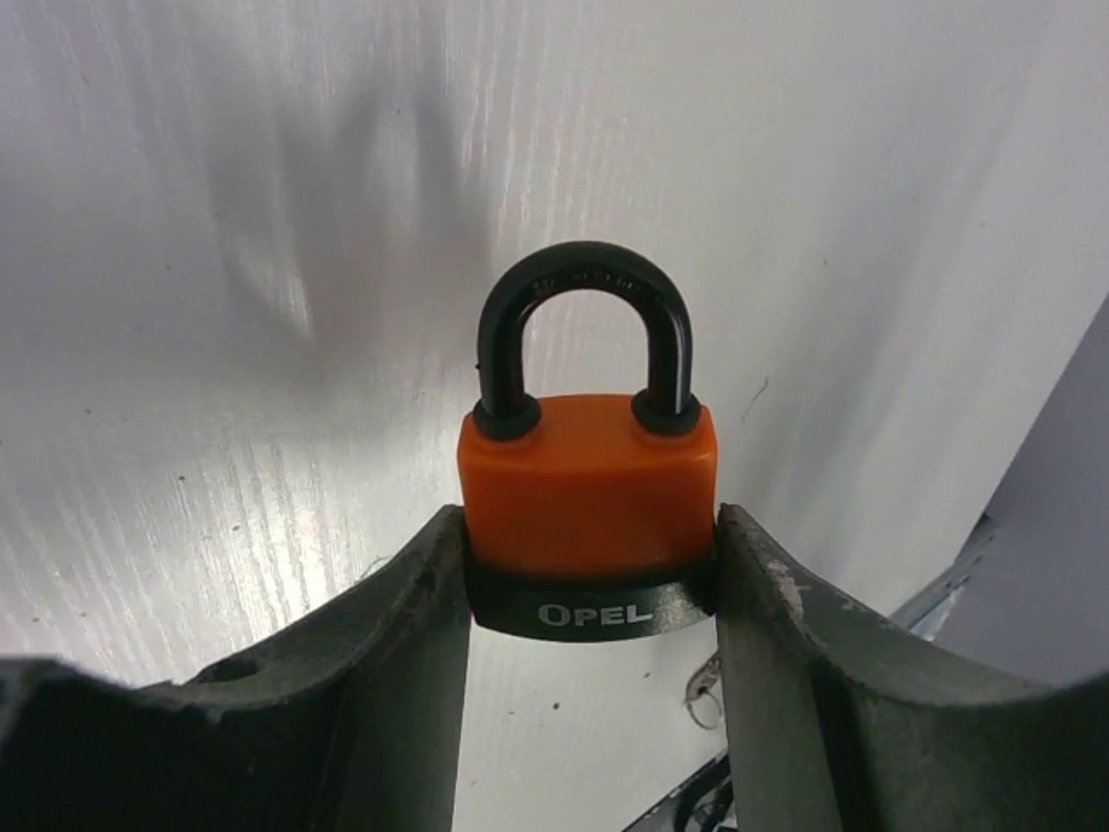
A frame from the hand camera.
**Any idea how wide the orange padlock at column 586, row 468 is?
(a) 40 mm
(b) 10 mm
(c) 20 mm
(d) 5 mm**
a

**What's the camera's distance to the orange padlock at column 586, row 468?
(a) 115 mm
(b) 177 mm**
a

